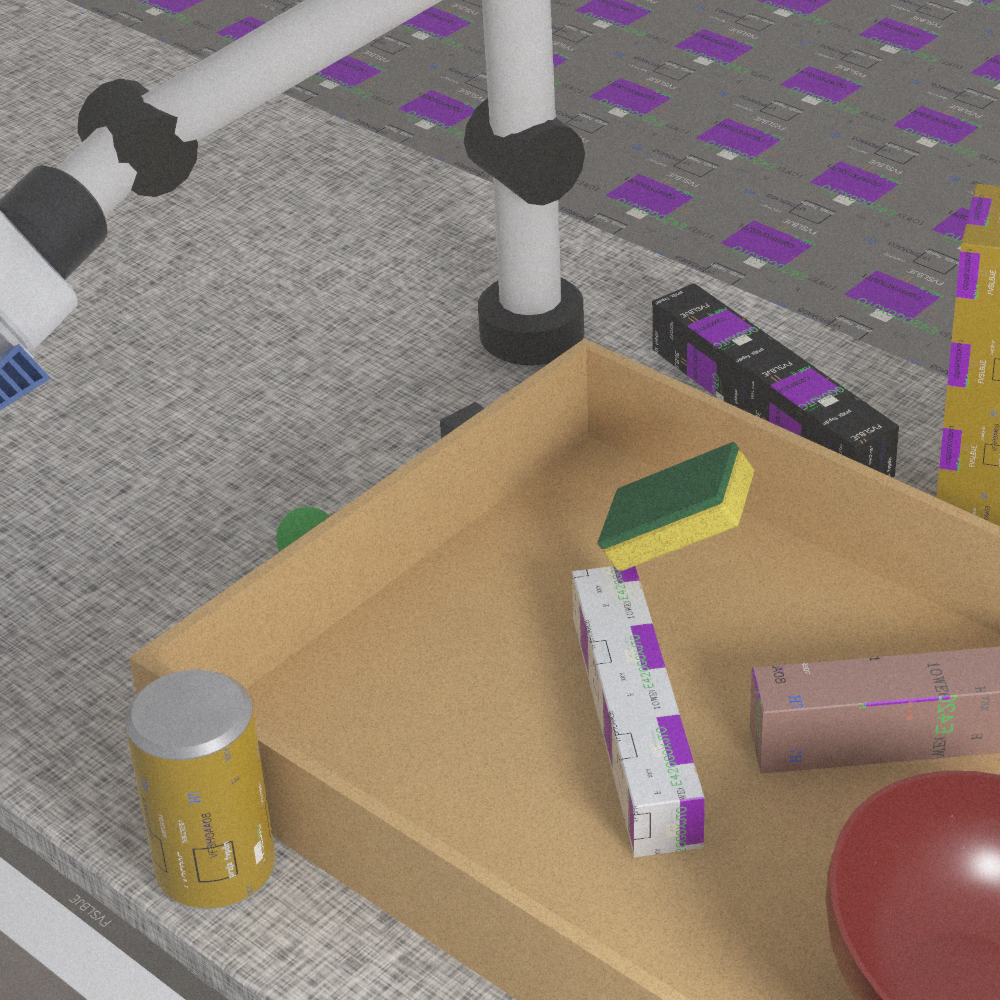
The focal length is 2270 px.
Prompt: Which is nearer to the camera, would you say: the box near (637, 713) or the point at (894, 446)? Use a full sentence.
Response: Of the two, the box near (637, 713) and the point at (894, 446), the one nearest the camera is the box near (637, 713).

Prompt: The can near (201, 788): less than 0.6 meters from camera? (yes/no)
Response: no

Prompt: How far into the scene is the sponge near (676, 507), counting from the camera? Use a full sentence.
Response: In this image, the depth of the sponge near (676, 507) is roughly 1.3 meters.

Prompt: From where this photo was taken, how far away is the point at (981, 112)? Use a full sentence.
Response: The point at (981, 112) has a depth from the camera of 3.4 meters.

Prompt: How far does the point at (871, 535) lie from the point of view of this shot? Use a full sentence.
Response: From the viewpoint of this photo, the point at (871, 535) is 1.4 meters away.

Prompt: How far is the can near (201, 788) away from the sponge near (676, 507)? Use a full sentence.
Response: Between the can near (201, 788) and the sponge near (676, 507), the distance is 0.3 meters.

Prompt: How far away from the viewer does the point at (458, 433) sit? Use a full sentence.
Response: The distance between the lens and the point at (458, 433) is 1.4 meters.

